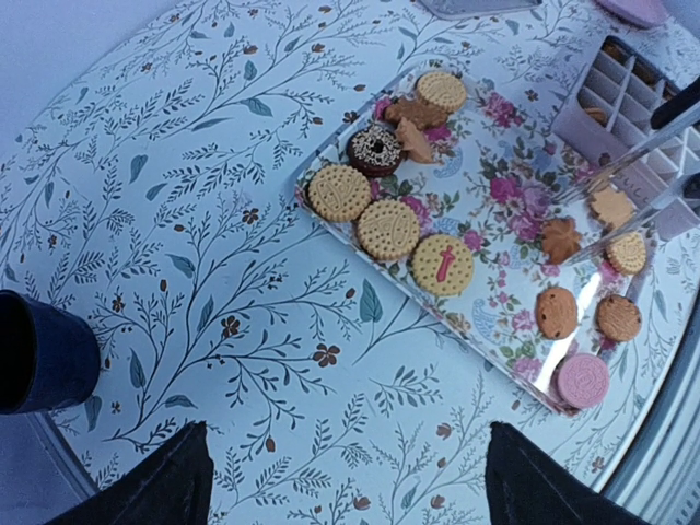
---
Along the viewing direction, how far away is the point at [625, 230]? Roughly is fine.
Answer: 27 cm
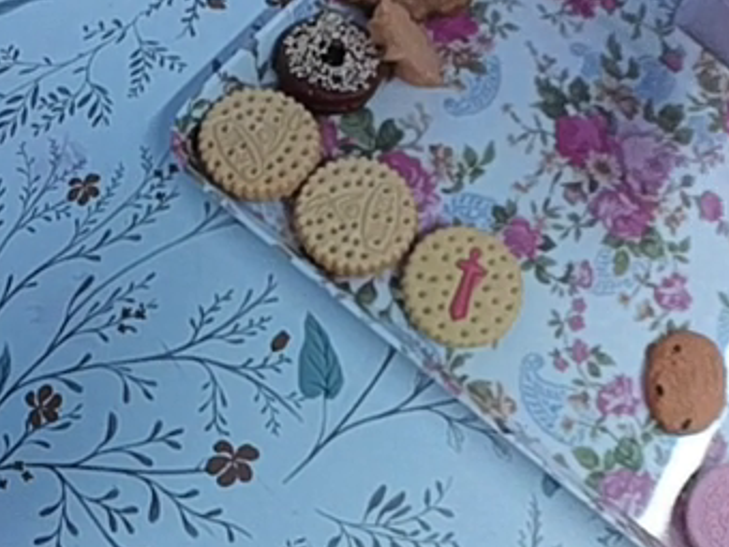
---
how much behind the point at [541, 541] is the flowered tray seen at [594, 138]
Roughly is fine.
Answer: 5 cm
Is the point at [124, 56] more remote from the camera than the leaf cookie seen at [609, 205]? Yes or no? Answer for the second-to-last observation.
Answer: yes
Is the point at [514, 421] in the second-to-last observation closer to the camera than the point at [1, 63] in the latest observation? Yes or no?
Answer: yes
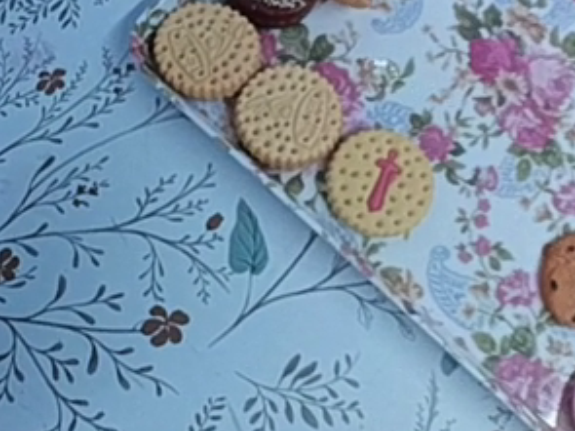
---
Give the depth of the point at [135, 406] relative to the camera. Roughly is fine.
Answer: 26 cm
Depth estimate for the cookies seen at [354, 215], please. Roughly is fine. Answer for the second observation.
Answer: 28 cm
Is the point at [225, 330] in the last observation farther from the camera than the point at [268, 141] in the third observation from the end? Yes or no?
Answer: no
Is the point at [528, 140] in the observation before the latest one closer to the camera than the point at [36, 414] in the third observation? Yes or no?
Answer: no
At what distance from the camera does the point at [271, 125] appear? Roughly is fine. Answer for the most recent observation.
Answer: 28 cm
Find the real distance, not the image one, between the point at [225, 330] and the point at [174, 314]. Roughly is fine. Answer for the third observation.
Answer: 2 cm
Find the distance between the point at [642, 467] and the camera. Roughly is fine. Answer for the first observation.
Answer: 23 cm
